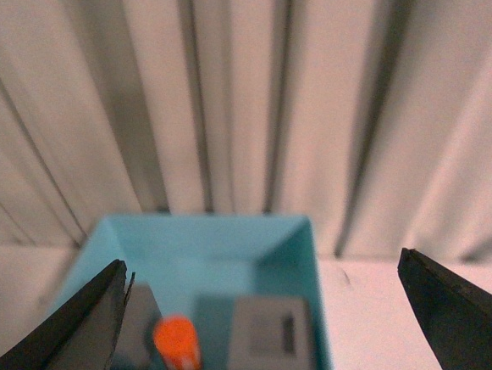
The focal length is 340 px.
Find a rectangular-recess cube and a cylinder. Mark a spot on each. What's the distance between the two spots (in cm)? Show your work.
Rectangular-recess cube: at (272, 338), depth ≈ 35.4 cm
Cylinder: at (178, 346), depth ≈ 34.6 cm
Offset in the image plane ≈ 9.8 cm
Depth offset = 35.4 - 34.6 = 0.8 cm
Straight-line distance = sqrt(offset in the image plane^2 + depth offset^2) = sqrt(9.8^2 + 0.8^2) = 9.8 cm
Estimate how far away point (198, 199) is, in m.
0.493
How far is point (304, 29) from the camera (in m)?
0.308
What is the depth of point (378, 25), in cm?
31.9
